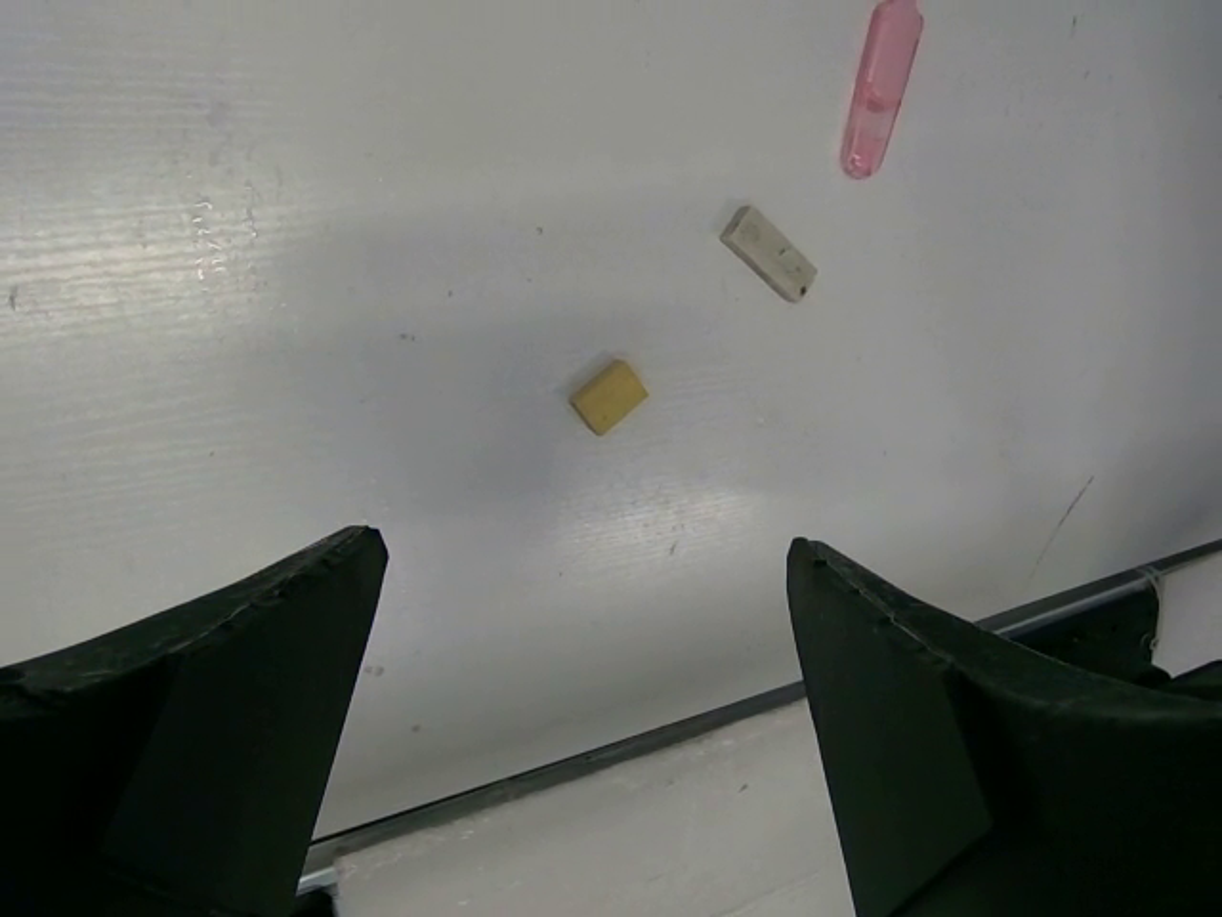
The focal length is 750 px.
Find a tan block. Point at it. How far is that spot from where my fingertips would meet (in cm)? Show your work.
Where the fingertips would meet: at (580, 549), depth: about 14.9 cm
Tan block: at (613, 392), depth: about 36.4 cm
Forward = object depth - fingertip depth = 36.4 - 14.9 = 21.5 cm
Right of the fingertips: about 0.7 cm
Down from the fingertips: about -5.2 cm
Distance = sqrt(forward^2 + right^2 + down^2) = sqrt(21.5^2 + 0.7^2 + (-5.2)^2) = 22.1 cm
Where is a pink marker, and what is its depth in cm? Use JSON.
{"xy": [892, 67], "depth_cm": 37.9}
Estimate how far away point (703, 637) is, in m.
0.432
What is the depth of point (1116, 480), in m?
0.540
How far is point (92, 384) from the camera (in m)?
0.291
